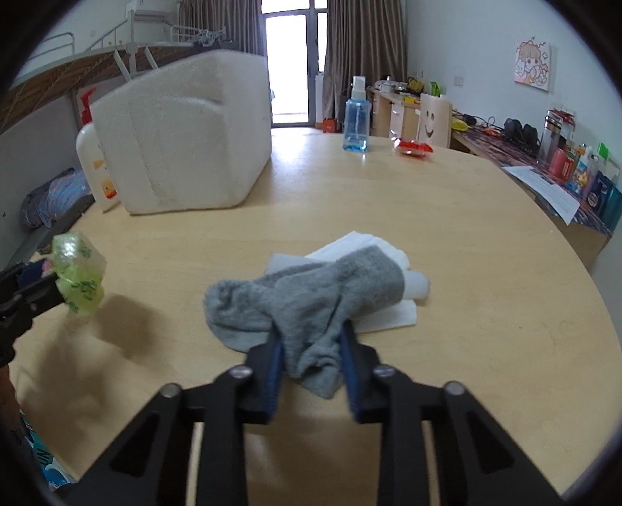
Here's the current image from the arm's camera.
Of point column 476, row 196 and point column 495, row 376, the lower depth value goes to point column 495, row 376.
Point column 335, row 170 appears at a camera distance of 29.5cm.
Measured from the camera, point column 374, row 110 is 215.0cm away.
The z-distance from the camera to point column 243, row 382 is 7.0cm.
The distance from point column 401, row 188 to point column 374, row 110 is 254.6cm.
The range from the camera to point column 324, row 445 is 9.0cm.
Along the camera's viewing axis, point column 401, row 188 is 26.3cm out.
The distance from point column 476, row 196 to point column 324, row 445 is 33.4cm.
